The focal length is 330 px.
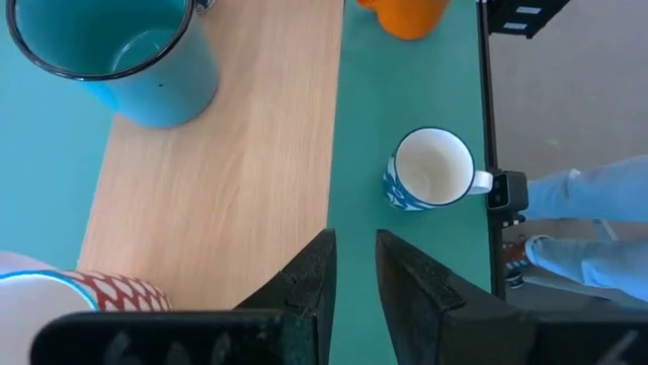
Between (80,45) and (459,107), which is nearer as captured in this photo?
(80,45)

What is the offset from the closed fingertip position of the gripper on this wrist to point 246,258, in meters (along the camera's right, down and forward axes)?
(-0.075, 0.040, 0.156)

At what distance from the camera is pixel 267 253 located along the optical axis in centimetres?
26.7

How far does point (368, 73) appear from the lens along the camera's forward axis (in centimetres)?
46.8

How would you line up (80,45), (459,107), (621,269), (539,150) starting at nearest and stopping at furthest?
(80,45) < (459,107) < (621,269) < (539,150)

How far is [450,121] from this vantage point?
45.9cm

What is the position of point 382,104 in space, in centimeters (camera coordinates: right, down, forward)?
(7.7, -11.3, 45.9)

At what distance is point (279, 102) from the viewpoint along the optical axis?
0.976ft

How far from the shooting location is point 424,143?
343 mm

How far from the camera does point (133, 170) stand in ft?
0.91

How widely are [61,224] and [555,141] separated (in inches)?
64.64

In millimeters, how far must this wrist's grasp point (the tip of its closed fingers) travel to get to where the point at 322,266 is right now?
35

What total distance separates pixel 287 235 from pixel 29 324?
0.529 ft

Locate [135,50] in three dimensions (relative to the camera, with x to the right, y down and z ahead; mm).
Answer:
(-170, -120, 287)

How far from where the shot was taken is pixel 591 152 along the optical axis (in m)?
1.38

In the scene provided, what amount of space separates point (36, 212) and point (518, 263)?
1386 mm

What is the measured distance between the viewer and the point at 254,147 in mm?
287

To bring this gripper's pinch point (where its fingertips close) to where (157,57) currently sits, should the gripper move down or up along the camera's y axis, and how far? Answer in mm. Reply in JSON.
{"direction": "up", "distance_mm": 98}

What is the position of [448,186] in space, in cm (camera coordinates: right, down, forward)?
(12.4, 0.1, 33.6)

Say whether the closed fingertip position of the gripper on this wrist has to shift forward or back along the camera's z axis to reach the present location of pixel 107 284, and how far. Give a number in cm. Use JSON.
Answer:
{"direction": "forward", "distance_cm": 7.4}

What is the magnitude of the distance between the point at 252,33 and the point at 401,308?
0.30 m

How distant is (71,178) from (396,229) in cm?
41.9

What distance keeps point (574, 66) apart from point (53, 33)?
6.080 feet

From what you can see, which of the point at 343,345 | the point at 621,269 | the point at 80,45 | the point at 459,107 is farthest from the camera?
the point at 621,269

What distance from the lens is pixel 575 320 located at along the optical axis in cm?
3.5

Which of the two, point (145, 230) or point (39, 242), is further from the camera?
point (39, 242)

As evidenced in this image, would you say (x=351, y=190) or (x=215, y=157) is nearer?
(x=215, y=157)
